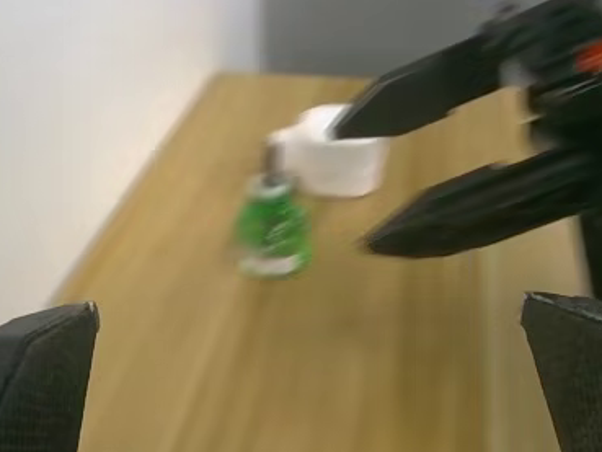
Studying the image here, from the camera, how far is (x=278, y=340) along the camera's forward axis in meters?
0.358

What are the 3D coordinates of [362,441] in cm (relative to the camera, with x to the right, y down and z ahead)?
(3.0, 10.5, 30.7)

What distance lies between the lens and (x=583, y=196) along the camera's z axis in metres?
0.209

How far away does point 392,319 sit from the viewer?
0.367 m

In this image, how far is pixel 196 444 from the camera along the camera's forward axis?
1.006 ft

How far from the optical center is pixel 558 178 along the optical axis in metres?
0.207

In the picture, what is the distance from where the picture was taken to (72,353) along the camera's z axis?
0.089 m

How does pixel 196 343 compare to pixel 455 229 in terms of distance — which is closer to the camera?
pixel 455 229

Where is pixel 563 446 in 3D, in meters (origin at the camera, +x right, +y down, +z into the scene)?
(0.039, 0.032, 0.094)

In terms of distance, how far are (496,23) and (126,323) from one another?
0.253m

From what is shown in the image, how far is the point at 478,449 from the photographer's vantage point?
302 millimetres

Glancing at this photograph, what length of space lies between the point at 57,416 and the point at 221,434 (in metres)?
0.244

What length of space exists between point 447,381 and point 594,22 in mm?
188

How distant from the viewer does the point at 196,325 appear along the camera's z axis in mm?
369

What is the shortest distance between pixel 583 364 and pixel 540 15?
0.591 ft

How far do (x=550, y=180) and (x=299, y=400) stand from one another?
0.581ft

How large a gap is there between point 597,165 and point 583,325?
13.7 cm

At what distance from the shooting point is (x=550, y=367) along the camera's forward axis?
0.320 ft

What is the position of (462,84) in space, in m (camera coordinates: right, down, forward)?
(0.064, -0.056, 0.263)
